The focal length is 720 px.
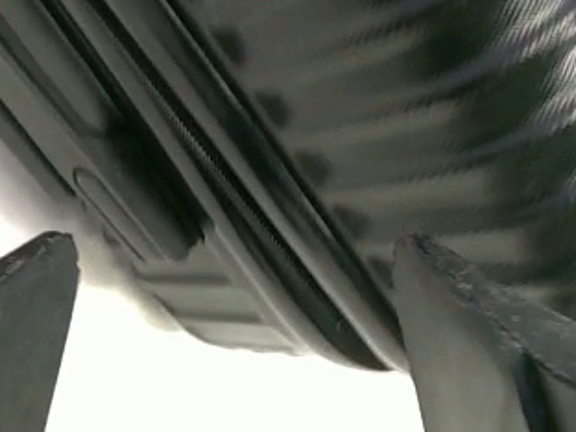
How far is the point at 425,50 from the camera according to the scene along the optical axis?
15.8cm

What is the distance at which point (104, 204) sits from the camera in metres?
0.235

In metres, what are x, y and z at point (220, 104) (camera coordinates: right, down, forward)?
(-0.018, -0.030, 0.189)

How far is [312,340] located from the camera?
0.807 feet

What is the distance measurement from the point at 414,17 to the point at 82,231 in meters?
0.191

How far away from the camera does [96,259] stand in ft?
0.996

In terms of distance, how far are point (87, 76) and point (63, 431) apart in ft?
0.483

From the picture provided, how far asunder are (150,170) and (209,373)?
14.5cm

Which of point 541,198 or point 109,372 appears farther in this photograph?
point 109,372

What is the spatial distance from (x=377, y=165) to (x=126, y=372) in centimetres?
17.5

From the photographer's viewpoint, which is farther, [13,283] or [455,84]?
[455,84]

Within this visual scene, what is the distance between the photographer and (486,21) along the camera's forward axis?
15.5cm

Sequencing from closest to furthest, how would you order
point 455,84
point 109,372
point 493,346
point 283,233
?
point 493,346, point 455,84, point 283,233, point 109,372

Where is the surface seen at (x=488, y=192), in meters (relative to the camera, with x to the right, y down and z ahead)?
(0.048, -0.006, 0.176)

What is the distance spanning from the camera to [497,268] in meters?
0.189

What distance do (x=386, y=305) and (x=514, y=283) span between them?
44 mm

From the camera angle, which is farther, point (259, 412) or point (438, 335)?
point (259, 412)

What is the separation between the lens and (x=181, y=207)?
237 millimetres

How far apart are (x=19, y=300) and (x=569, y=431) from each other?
80 mm

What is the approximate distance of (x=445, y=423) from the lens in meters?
0.109

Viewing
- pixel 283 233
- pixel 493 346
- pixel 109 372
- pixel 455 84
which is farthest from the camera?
pixel 109 372

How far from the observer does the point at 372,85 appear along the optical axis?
0.547 feet

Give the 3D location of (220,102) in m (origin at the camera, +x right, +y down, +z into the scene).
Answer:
(-0.018, -0.030, 0.189)
